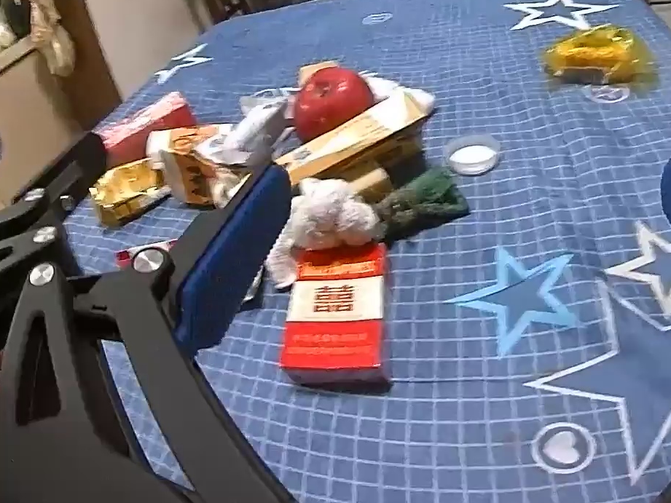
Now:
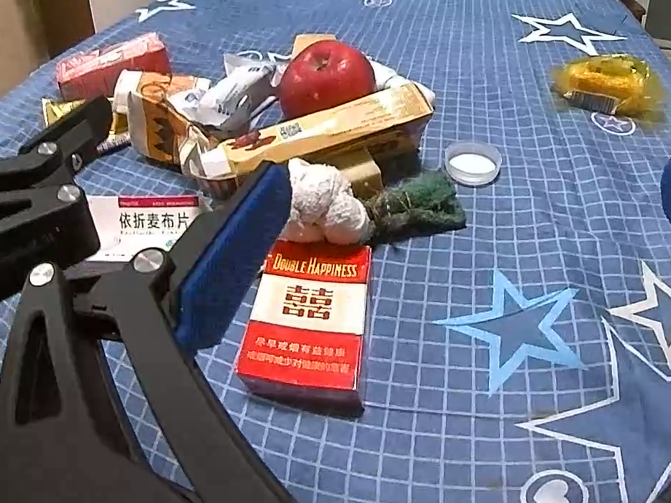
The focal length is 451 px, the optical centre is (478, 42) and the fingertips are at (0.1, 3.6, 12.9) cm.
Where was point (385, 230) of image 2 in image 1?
[397, 227]
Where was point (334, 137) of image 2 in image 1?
[340, 154]
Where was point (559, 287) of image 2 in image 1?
[555, 254]
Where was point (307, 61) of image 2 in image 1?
[311, 90]
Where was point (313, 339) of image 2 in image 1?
[341, 329]
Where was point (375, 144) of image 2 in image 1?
[380, 153]
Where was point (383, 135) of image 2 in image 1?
[385, 144]
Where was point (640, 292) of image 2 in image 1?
[635, 250]
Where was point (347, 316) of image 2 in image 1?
[368, 305]
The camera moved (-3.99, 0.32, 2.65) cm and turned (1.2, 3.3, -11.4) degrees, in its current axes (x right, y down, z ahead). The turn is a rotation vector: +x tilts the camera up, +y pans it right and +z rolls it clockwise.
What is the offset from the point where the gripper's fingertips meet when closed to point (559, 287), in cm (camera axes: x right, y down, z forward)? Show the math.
In image 1: (555, 254)
Lens distortion: too large to triangulate
Depth by eye ≈ 22.7 cm
Right of the camera ≈ 4.6 cm
Down from the camera ≈ 14.0 cm
Offset = (right, down, depth) - fingertips = (4.6, 14.0, 22.7) - (0.1, 3.6, 12.9) = (4.5, 10.4, 9.8) cm
Between the fingers? no
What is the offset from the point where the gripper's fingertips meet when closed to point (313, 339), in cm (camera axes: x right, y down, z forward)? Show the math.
In image 1: (341, 329)
Lens distortion: too large to triangulate
Depth by eye ≈ 16.6 cm
Right of the camera ≈ -7.7 cm
Down from the camera ≈ 13.9 cm
Offset = (right, down, depth) - fingertips = (-7.7, 13.9, 16.6) - (0.1, 3.6, 12.9) = (-7.8, 10.3, 3.7) cm
Between the fingers? no
